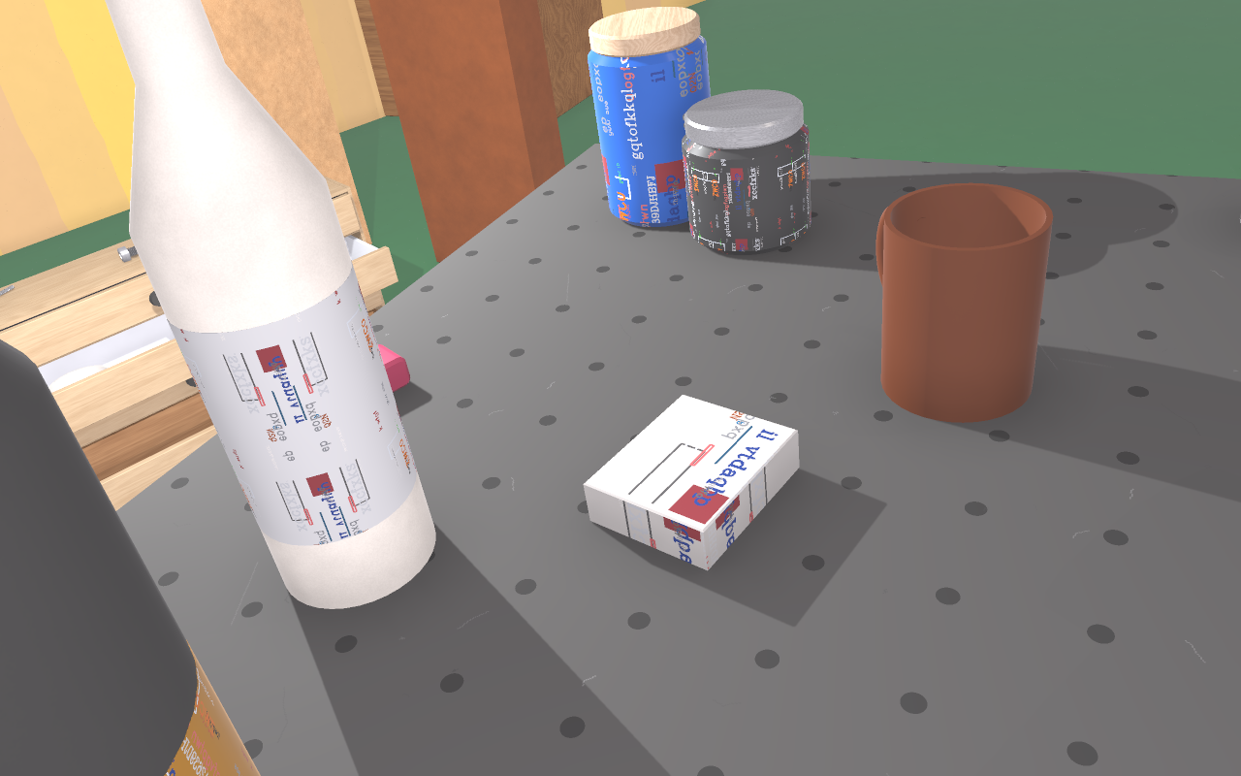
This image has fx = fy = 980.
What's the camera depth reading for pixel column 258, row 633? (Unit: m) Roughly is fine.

0.45 m

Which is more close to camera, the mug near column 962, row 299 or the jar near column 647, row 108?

The mug

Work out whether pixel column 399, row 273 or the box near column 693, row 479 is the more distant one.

Pixel column 399, row 273

